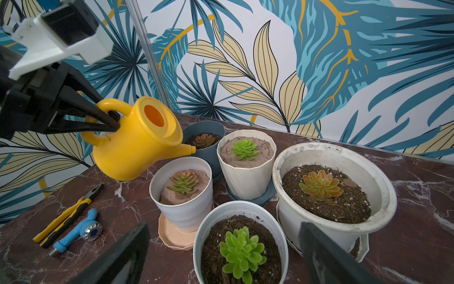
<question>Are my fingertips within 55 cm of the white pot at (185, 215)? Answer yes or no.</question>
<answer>yes</answer>
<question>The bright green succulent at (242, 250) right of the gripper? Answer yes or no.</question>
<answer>yes</answer>
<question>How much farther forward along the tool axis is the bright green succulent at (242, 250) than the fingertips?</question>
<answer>roughly 6.8 cm</answer>
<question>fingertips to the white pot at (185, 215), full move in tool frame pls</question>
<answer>7.5 cm to the left / 17.1 cm down / 15.1 cm forward</answer>
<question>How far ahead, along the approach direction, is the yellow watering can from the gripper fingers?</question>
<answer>roughly 15.2 cm</answer>
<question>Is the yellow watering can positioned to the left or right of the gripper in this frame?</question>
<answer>left</answer>
